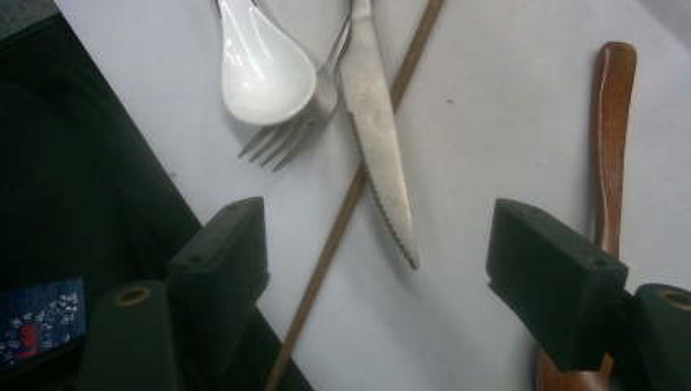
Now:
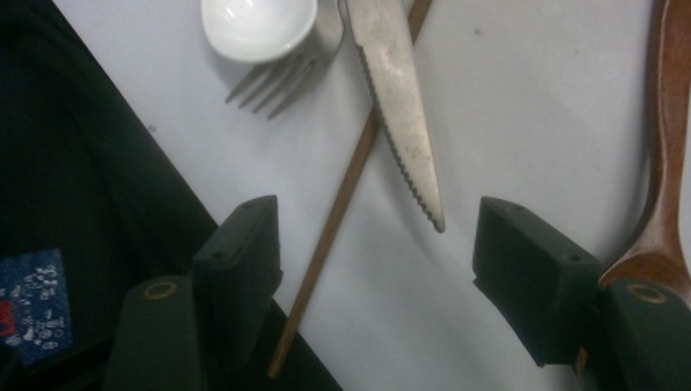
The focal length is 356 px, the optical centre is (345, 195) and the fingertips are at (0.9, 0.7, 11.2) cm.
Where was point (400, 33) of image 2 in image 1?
[383, 103]
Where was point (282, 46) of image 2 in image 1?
[287, 112]
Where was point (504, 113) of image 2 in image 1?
[472, 168]
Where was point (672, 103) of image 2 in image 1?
[610, 164]
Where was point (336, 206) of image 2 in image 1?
[329, 243]
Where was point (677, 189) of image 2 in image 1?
[616, 235]
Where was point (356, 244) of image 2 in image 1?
[347, 277]
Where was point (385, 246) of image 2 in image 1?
[370, 281]
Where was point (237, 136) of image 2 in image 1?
[246, 184]
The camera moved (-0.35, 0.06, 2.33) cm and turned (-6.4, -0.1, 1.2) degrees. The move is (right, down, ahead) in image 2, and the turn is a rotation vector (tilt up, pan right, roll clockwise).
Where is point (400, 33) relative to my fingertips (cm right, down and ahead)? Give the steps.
In image 1: (383, 103)
Lens distortion: small, but there's too little parallax to triangulate reliably
Estimated depth ≈ 12.5 cm
Right of the camera = (x − centre x) × depth ÷ focal length = (400 − 345) × 12.5 ÷ 356 = 1.9 cm
Down from the camera = (y − centre y) × depth ÷ focal length = (33 − 195) × 12.5 ÷ 356 = -5.7 cm
Offset = (right, down, depth) − fingertips = (1.9, -5.7, 12.5) − (0.9, 0.7, 11.2) = (1.0, -6.4, 1.3) cm
Between the fingers? no
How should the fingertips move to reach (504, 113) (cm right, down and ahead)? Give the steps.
In image 1: (472, 168)
Lens distortion: small
With the camera's turn undone = (472, 168) rotated by (6.4, 0.1, -1.2) degrees = (474, 125)
Shift in x = 474 − 504 = -30 px
Pixels from centre = 474 − 345 = 129 px
Depth = (focal length × move right − pixels from centre × move ahead) ÷ shift = (356 × (-0.35) − 129 × 2.33) ÷ (-30) = (-124.6 − 300.57) ÷ (-30) = -425.17 ÷ (-30) = 14.2 cm
Right of the camera = (x − centre x) × depth ÷ focal length = (504 − 345) × 14.2 ÷ 356 = 6.3 cm
Down from the camera = (y − centre y) × depth ÷ focal length = (113 − 195) × 14.2 ÷ 356 = -3.3 cm
Offset = (right, down, depth) − fingertips = (6.3, -3.3, 14.2) − (0.9, 0.7, 11.2) = (5.4, -4.0, 3.0) cm
Between the fingers? no
